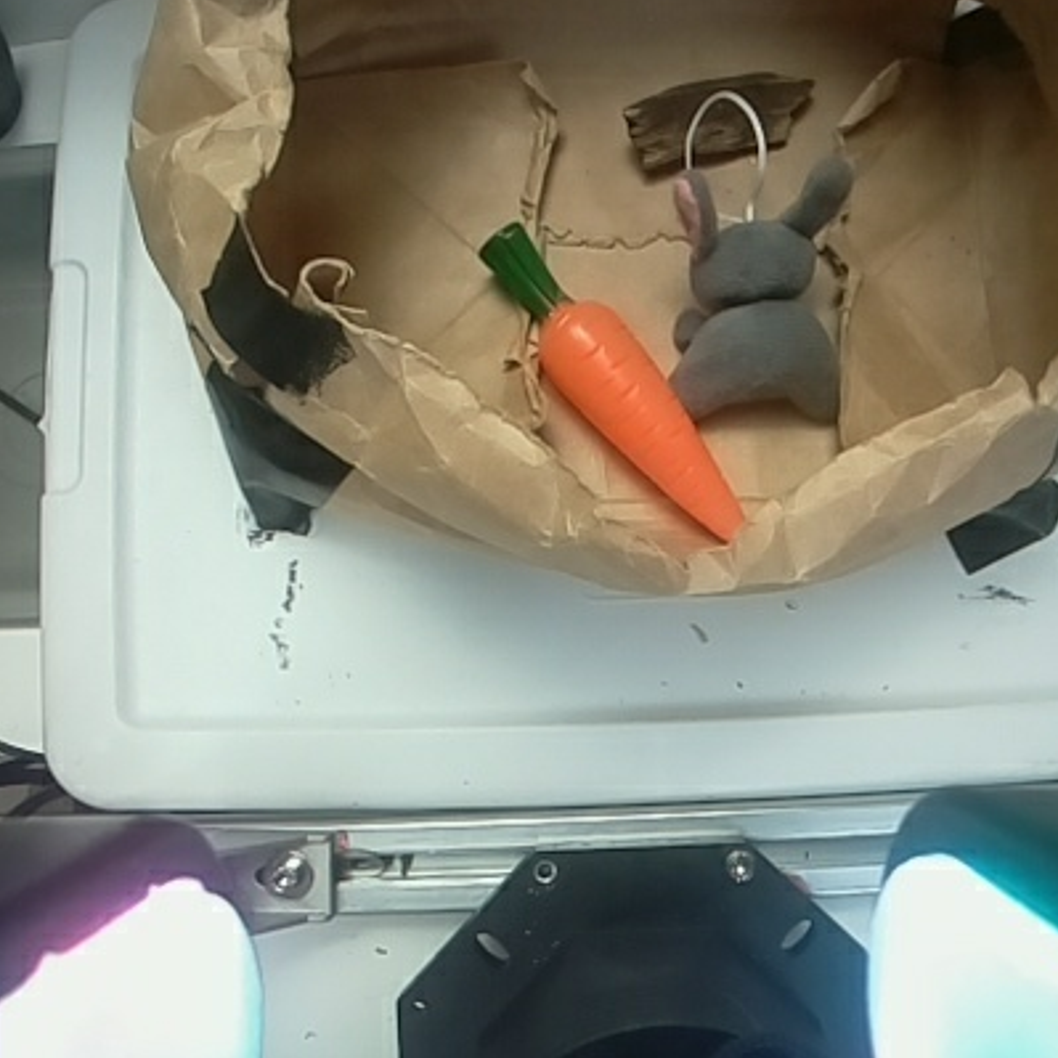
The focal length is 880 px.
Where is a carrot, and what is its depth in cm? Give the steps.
Position in the image: (627, 393)
Edge pixels: (481, 247), (738, 504)
Apparent span = √((738 − 481)² + (504 − 247)²) = 363 px
True span ≈ 11.8 cm
Distance from the camera = focal length × true span ÷ apparent span = 880 × 11.8 ÷ 363 = 28.6 cm
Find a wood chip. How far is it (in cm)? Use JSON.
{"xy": [722, 120], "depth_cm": 29.5}
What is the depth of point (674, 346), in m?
0.297
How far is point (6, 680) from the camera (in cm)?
29.6
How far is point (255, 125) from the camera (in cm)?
19.1
